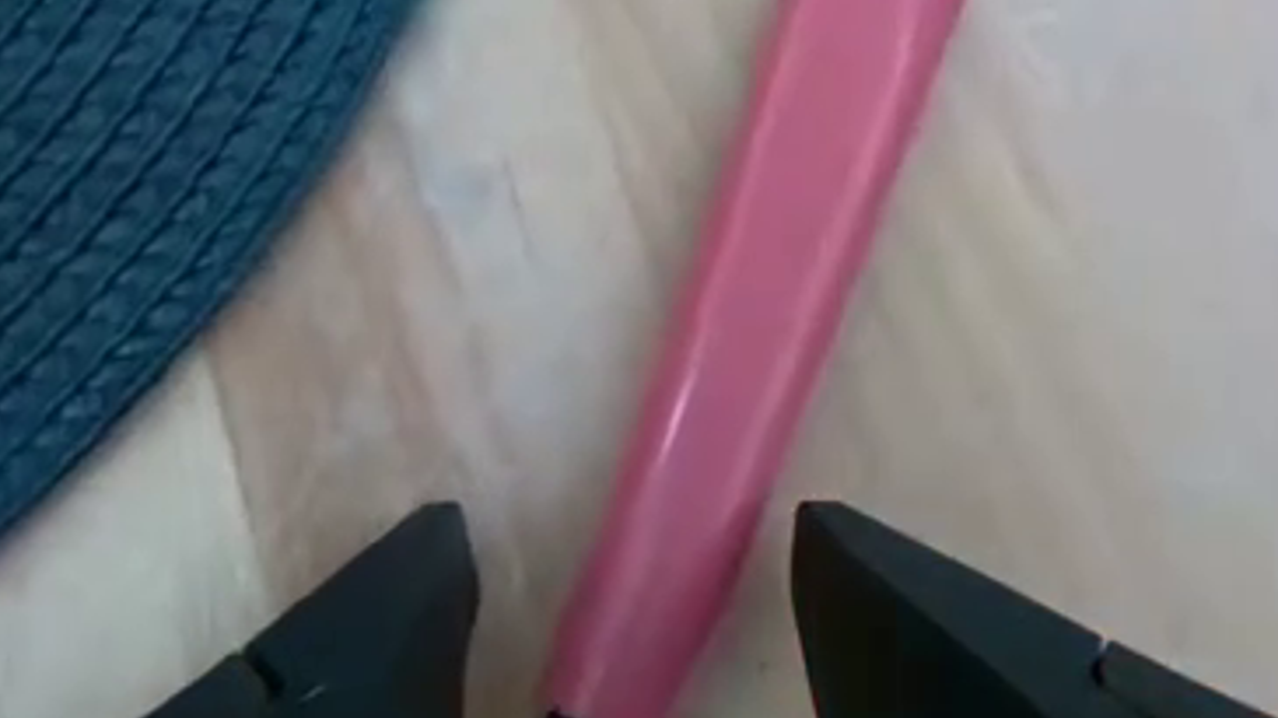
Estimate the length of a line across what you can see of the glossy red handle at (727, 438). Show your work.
Real size ~ 1.3 cm
Opposite edges: (640, 406), (781, 458)
Size in pixels = sqrt((781 - 640)**2 + (458 - 406)**2) = 150 px
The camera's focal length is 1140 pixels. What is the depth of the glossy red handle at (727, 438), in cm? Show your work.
Distance = focal length * real size / size in pixels = 1140 * 1.3 / 150 = 9.9 cm
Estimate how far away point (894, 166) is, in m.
0.103
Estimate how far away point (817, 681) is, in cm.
9.8
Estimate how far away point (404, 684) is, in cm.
7.6
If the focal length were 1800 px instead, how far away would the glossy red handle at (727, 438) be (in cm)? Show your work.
Distance = focal length * real size / size in pixels = 1800 * 1.3 / 150 = 15.6 cm
